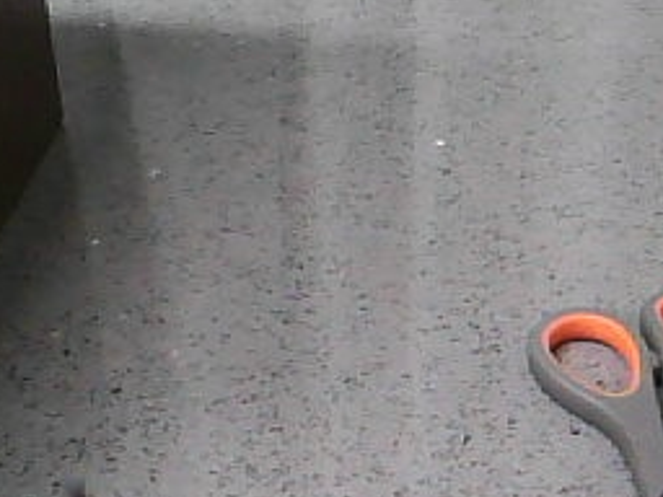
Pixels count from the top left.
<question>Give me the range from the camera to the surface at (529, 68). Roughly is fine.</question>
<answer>It's about 59 cm away.</answer>
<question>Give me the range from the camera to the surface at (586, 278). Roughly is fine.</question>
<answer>It's about 46 cm away.</answer>
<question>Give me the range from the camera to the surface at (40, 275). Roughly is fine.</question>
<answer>It's about 47 cm away.</answer>
